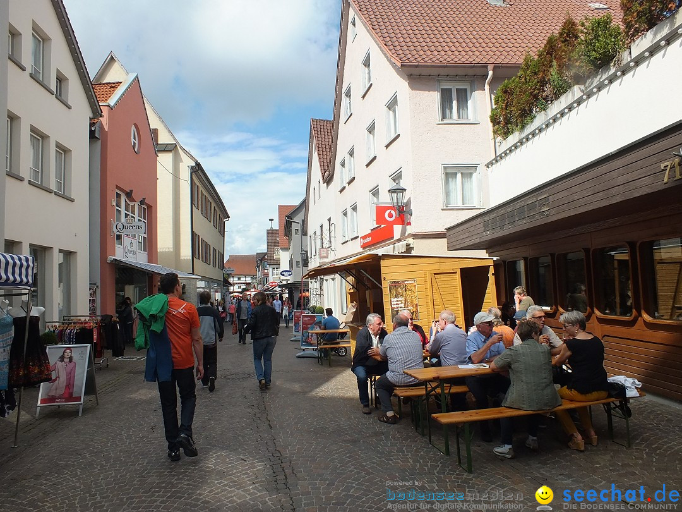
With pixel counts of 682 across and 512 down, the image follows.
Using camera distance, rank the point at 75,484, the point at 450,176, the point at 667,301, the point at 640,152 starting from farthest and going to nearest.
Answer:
the point at 450,176 → the point at 667,301 → the point at 640,152 → the point at 75,484

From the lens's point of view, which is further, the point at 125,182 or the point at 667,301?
the point at 125,182

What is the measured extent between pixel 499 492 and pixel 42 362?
5484 mm

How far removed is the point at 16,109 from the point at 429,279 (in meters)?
9.96

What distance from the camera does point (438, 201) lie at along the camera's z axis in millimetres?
14914

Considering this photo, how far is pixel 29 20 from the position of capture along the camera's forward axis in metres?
13.0

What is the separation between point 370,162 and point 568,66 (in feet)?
34.7

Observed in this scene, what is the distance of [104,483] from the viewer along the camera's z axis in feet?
16.1

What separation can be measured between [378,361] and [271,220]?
62.7 metres

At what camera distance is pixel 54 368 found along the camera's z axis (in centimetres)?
794

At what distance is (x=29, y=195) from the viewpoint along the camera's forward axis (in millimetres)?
12797

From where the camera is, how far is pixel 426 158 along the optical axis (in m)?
15.0

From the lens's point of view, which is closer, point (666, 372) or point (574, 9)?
point (666, 372)

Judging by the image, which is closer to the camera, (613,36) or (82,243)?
(613,36)

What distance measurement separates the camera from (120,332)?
1344 centimetres

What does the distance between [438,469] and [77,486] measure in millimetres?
3276

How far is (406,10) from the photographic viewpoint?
17766mm

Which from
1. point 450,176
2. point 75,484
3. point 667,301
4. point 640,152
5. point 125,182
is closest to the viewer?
point 75,484

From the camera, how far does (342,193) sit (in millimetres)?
24406

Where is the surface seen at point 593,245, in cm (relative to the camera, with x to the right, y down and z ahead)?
(412, -17, 887)

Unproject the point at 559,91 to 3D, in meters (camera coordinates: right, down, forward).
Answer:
(3.68, -2.77, 9.16)

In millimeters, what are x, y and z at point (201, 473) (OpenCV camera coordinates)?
(-1304, 2037, 5094)

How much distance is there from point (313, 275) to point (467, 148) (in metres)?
5.56
